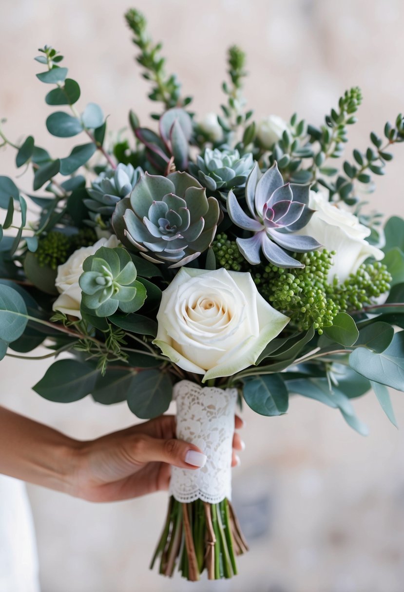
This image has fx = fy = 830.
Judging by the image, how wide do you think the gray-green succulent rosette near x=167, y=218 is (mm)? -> 87 mm or so.
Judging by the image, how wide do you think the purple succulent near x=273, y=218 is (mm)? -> 92 mm or so.
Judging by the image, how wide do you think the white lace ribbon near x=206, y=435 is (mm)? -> 54 mm or so.
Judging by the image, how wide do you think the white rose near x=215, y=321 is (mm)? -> 106 mm or so.
